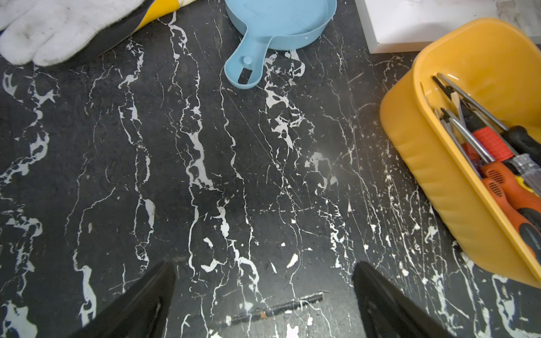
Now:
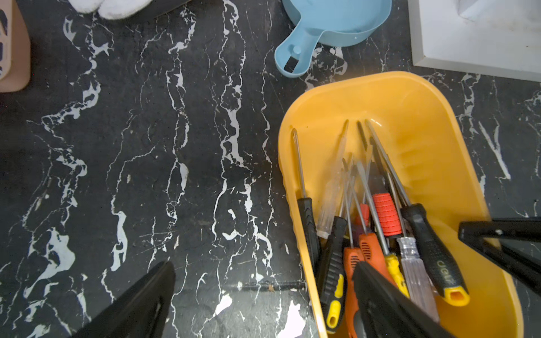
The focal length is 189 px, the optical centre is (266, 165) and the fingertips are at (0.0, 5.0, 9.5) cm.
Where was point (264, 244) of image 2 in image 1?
[249, 268]
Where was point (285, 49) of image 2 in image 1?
[236, 61]
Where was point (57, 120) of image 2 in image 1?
[3, 180]
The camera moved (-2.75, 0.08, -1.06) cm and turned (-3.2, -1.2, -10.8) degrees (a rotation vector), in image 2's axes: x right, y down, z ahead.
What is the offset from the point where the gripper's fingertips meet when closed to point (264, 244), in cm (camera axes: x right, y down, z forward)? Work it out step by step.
Match in image 1: (249, 268)
Lens distortion: small
Corrected for the turn = (249, 268) rotated by (3.2, 1.2, 10.8) degrees = (236, 250)
Shift in x = 236 - 264 = -28 px
Pixels from centre = 236 - 266 = -30 px
Depth = (focal length * move right - pixels from centre * move ahead) / shift = (189 * (-2.75) - (-30) * (-1.06)) / (-28) = (-519.75 - 31.8) / (-28) = -551.55 / (-28) = 19.7 cm
Right of the camera: about -0.1 cm
Down from the camera: about 7.8 cm
From the fingertips = (right, down, depth) - fingertips = (-0.1, 7.8, 19.7) - (0.0, 5.0, 9.5) = (-0.1, 2.8, 10.2) cm
Would the fingertips close on that exact spot? no
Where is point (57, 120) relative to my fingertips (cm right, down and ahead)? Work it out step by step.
Match in image 1: (3, 180)
Lens distortion: small
Corrected for the turn = (3, 180) rotated by (3.2, 1.2, 10.8) degrees = (16, 121)
Shift in x = 16 - 57 = -41 px
Pixels from centre = 16 - 266 = -250 px
Depth = (focal length * move right - pixels from centre * move ahead) / shift = (189 * (-2.75) - (-250) * (-1.06)) / (-41) = (-519.75 - 265) / (-41) = -784.75 / (-41) = 19.1 cm
Right of the camera: about -21.2 cm
Down from the camera: about -4.3 cm
From the fingertips = (right, down, depth) - fingertips = (-21.2, -4.3, 19.1) - (0.0, 5.0, 9.5) = (-21.2, -9.3, 9.6) cm
Would the fingertips close on that exact spot? no
